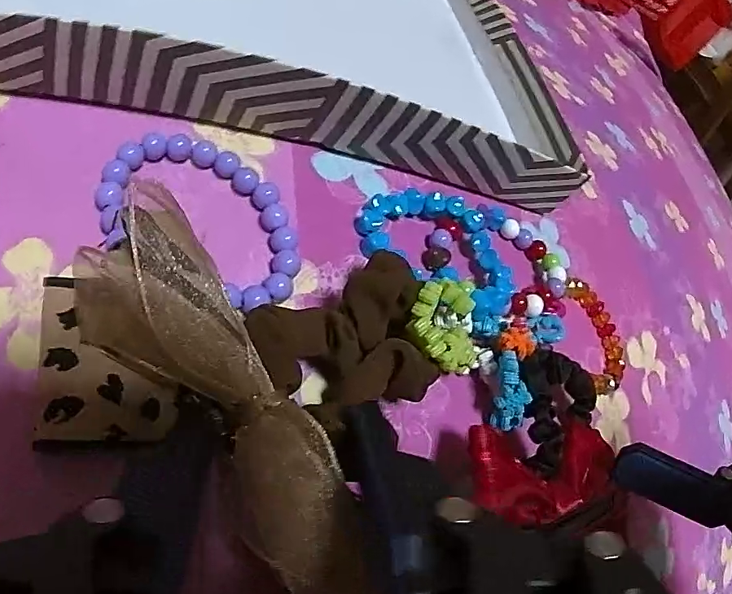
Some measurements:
What distance is the spot at (542, 332) from the camera at? Roughly is fine.
Answer:
About 21 centimeters
Say which is more distant from the camera: the spot at (168, 372) or the spot at (248, 203).
Answer:
The spot at (248, 203)
Find the distance between the spot at (348, 233) and the camera. Roughly is fine.
Answer:
About 19 centimeters
